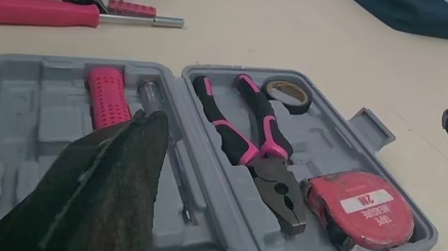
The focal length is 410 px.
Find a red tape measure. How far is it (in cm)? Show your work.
Pixel: (361, 210)
Edge pixels: (313, 212), (411, 212)
Apparent size = 411 − 313 = 98 px
Physical size ≈ 6.2 cm
Distance from the camera = focal length × physical size ÷ apparent size = 410 × 6.2 ÷ 98 = 25.9 cm
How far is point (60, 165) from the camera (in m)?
0.07
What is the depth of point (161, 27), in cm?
41.8
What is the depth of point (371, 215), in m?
0.24
